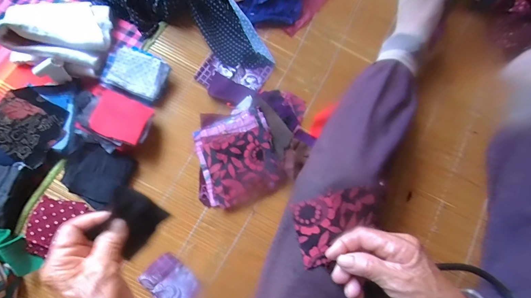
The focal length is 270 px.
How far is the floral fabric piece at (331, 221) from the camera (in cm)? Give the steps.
Edges: (292, 217), (381, 195)
Real span ≈ 10.2 cm
Span in pixels = √((381 - 292)² + (217 - 195)²) = 92 px
Depth = focal length · real span / span in pixels = 270 · 10.2 / 92 = 29.9 cm
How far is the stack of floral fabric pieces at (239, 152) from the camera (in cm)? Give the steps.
Edges: (238, 113), (238, 206)
Real span ≈ 14.2 cm
Span in pixels = 206 - 113 = 93 px
Depth = focal length · real span / span in pixels = 270 · 14.2 / 93 = 41.2 cm
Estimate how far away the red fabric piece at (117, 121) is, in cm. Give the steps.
Edges: (94, 106), (145, 128)
Real span ≈ 8.0 cm
Span in pixels = √((145 - 94)² + (128 - 106)²) = 56 px
Depth = focal length · real span / span in pixels = 270 · 8.0 / 56 = 38.6 cm
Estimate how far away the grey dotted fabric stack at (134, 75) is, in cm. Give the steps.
Edges: (106, 60), (166, 85)
Real span ≈ 10.3 cm
Span in pixels = √((166 - 106)² + (85 - 60)²) = 65 px
Depth = focal length · real span / span in pixels = 270 · 10.3 / 65 = 42.8 cm
